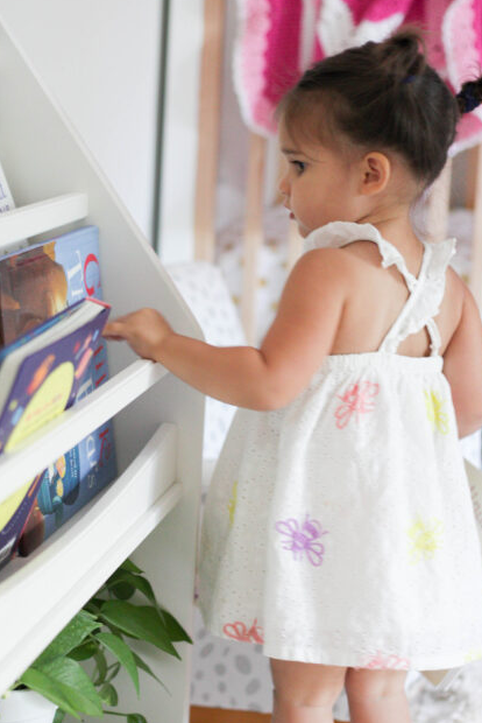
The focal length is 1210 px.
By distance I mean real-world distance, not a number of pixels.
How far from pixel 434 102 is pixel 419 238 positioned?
0.16m

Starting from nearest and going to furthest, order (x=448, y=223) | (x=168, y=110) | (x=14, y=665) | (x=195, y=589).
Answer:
(x=14, y=665), (x=195, y=589), (x=168, y=110), (x=448, y=223)

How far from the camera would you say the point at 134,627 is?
50.3 inches

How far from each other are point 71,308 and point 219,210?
4.55ft

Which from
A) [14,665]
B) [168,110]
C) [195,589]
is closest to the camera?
[14,665]

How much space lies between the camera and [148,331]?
3.95ft

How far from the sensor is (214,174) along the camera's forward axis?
7.53ft

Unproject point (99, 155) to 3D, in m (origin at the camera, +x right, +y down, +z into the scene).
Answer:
(-0.23, -0.33, 1.94)

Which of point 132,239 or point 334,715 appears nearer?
point 132,239

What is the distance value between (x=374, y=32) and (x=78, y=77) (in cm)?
57

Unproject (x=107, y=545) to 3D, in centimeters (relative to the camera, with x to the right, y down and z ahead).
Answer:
(-12, 17, 108)

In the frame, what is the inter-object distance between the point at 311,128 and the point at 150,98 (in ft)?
3.25

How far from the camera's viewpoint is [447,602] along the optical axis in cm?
128

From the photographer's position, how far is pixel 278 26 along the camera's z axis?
2185 mm

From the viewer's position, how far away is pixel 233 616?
1316mm

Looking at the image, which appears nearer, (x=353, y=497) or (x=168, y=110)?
(x=353, y=497)

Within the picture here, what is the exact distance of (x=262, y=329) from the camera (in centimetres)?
236

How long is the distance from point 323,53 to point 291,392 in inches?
43.2

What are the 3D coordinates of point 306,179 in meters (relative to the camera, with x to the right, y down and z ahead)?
(0.07, -0.19, 1.30)

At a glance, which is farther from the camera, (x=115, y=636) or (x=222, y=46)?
(x=222, y=46)

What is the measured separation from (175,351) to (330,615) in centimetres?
32

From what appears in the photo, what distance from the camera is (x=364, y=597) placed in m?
1.25

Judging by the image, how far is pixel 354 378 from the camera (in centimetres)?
126
